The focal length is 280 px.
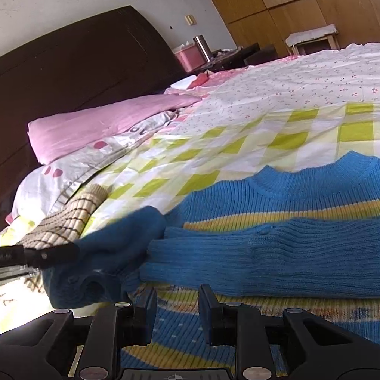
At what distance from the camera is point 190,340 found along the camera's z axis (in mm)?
209

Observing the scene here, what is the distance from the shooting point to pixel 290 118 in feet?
1.658

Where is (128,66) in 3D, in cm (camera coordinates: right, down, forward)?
(-30.1, -63.7, 130.4)

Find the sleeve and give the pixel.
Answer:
[116, 243]

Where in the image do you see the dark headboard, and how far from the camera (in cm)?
[8,116], 90.9 cm

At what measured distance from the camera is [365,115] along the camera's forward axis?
0.378 meters

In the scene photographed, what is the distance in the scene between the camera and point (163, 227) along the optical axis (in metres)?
0.316

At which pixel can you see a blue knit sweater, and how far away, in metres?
(325, 198), 0.266 metres

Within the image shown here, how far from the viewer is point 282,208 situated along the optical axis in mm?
287

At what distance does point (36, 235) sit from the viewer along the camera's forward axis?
0.459 metres

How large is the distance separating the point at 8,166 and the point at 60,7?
0.913 meters

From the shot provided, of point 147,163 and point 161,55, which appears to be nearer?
point 147,163

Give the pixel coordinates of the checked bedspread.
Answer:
[250,131]

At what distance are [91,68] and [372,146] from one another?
1.224 m

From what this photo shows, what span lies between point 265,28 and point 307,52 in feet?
1.765

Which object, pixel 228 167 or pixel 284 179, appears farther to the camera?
pixel 228 167

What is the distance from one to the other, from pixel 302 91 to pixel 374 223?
0.544 m

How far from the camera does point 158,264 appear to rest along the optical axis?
28.5 centimetres

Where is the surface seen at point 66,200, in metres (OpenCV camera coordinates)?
(-0.323, 0.021, 0.686)

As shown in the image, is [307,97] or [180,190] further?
[307,97]

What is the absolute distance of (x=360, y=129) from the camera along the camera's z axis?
33.8cm
